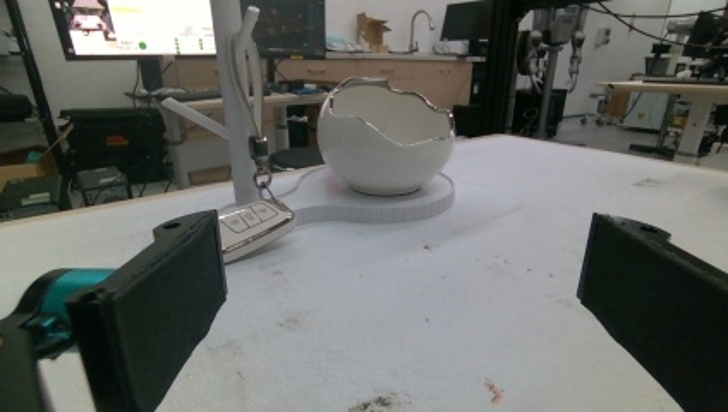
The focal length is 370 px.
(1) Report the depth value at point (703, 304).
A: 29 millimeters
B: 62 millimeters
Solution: B
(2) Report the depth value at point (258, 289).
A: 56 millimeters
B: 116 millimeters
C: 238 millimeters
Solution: C
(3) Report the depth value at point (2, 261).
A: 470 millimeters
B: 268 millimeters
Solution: B
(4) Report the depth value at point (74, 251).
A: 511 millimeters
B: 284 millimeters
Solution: B
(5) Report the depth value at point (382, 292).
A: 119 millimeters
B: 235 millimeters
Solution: B
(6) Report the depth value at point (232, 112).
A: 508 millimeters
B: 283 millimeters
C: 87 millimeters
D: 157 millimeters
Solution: B
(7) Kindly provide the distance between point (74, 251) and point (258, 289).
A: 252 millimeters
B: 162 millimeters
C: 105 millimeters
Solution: B
